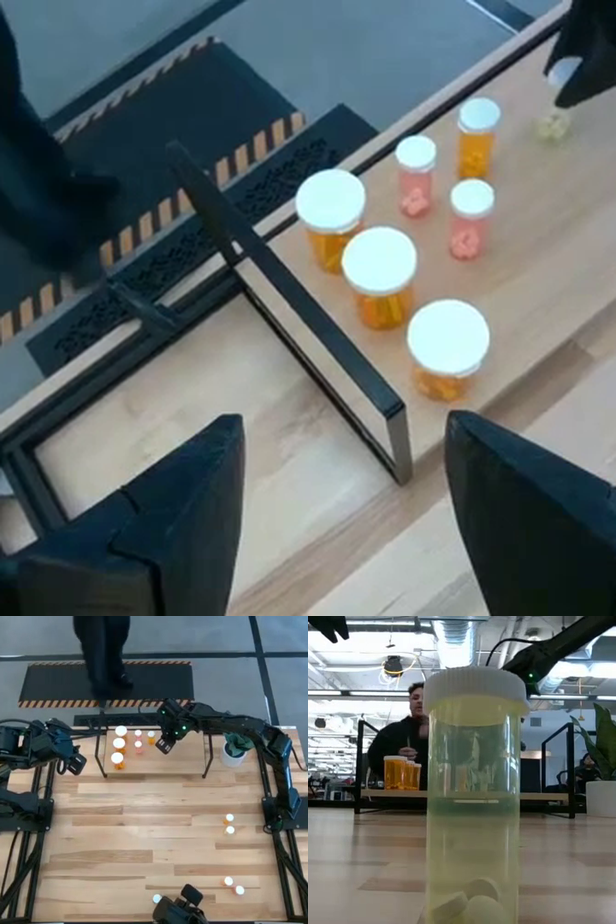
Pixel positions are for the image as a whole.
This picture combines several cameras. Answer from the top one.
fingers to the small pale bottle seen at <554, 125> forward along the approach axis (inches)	15
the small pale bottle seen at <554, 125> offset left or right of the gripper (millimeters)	right 189
